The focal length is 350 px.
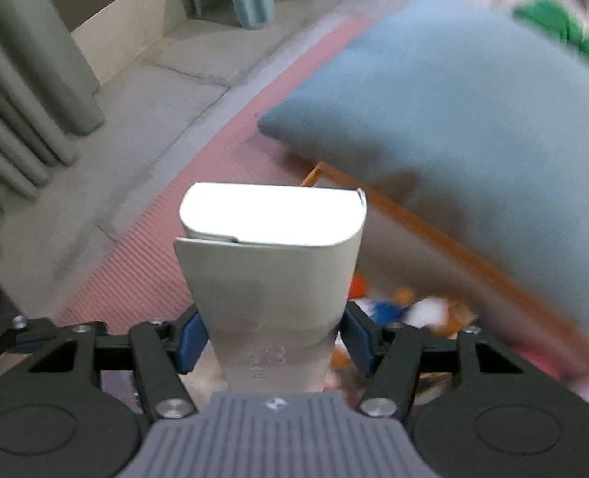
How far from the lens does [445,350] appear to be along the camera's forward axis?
0.084 m

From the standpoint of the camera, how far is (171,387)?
0.211ft

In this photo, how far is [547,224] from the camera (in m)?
0.194

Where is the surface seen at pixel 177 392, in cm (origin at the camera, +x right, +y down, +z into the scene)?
(-2.4, 3.1, 6.3)

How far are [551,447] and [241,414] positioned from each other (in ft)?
0.186

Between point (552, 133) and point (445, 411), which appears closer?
point (445, 411)

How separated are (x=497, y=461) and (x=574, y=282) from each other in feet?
0.755

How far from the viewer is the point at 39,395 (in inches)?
2.03

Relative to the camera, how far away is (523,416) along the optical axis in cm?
4.9

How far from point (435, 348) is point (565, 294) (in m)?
0.193

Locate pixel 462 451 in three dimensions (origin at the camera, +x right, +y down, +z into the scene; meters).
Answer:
(0.028, 0.035, 0.044)

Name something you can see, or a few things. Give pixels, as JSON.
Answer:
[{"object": "white rectangular box", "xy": [271, 255]}]

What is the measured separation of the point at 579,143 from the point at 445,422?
0.306 meters

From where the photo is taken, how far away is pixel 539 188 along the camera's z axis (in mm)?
201

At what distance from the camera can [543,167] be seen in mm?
206

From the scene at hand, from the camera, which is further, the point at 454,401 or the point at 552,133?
the point at 552,133

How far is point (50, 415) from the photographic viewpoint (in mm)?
47
